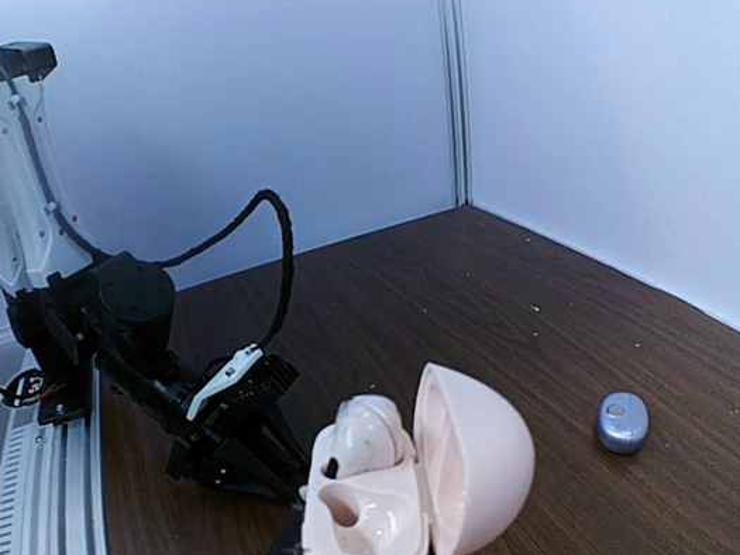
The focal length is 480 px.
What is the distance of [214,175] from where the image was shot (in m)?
0.732

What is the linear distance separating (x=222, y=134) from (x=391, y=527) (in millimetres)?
734

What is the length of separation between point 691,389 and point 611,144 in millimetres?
370

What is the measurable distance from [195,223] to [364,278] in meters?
0.296

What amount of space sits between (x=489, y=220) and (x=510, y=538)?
24.59 inches

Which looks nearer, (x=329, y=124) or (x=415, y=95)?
(x=329, y=124)

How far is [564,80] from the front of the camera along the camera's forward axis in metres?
0.650

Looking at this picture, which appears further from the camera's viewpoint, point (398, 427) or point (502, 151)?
point (502, 151)

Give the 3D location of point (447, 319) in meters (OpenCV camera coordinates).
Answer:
(0.095, 0.051, 0.579)

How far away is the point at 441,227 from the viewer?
2.739ft

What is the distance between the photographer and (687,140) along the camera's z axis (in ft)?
1.641

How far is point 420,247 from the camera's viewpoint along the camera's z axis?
0.769m

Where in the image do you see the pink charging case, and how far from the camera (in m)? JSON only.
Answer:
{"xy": [364, 535], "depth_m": 0.072}

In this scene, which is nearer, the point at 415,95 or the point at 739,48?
the point at 739,48

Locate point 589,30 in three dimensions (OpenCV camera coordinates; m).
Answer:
(0.317, -0.353, 0.574)

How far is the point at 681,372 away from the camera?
432 millimetres

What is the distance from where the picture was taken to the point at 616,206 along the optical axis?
0.638 m

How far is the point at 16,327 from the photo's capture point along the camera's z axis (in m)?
0.445
